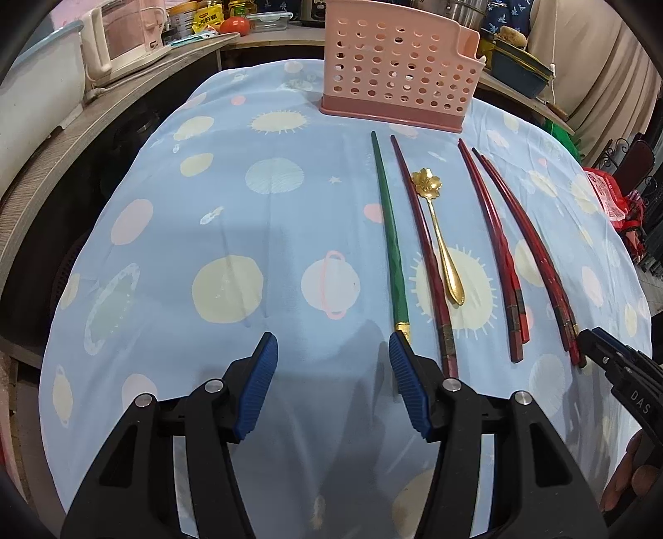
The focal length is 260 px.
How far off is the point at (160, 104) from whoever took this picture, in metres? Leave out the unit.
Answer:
0.394
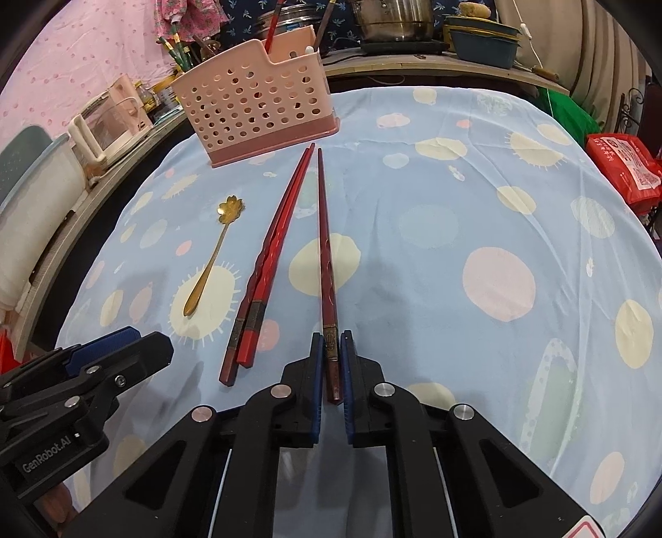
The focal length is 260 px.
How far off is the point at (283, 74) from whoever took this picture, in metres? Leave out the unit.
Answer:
0.209
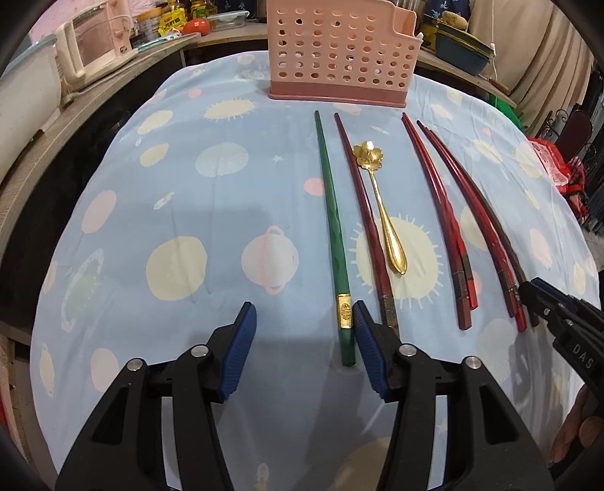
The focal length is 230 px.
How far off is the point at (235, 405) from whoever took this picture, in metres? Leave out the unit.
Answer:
0.095
